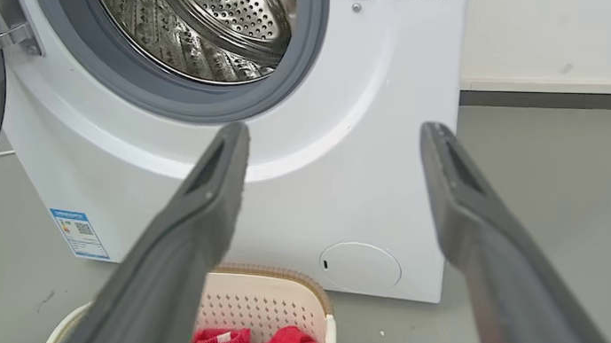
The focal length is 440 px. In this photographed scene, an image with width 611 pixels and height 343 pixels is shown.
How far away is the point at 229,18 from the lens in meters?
0.847

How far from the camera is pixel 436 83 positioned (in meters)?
0.417

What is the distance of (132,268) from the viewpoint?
3.02 inches

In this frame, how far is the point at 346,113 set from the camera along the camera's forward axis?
48.4cm

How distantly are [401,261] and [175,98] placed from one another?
0.364m

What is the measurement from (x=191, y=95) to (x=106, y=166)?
16.7 cm

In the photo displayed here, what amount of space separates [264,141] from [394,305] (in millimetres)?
336

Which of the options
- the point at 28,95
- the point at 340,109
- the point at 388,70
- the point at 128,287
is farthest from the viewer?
the point at 28,95

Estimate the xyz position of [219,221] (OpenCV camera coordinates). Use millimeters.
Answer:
(-17, 10, 91)

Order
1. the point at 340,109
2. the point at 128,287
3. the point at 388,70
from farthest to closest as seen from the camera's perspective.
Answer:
the point at 340,109 > the point at 388,70 > the point at 128,287

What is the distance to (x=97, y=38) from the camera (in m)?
0.546

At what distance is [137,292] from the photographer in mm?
73

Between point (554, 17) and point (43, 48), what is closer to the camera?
point (43, 48)

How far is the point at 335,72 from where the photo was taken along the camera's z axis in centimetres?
45.9

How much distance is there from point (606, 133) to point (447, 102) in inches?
28.42

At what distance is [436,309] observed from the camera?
67.5cm

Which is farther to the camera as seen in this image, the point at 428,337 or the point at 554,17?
the point at 554,17

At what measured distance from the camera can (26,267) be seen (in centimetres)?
84.3

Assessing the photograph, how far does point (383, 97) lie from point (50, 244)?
2.466 ft

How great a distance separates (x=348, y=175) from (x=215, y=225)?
1.435 feet

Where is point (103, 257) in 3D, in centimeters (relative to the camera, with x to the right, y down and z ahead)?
(-34.2, 14.2, 77.7)

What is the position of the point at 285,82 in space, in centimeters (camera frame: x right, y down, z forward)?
(-2.3, -9.9, 47.9)
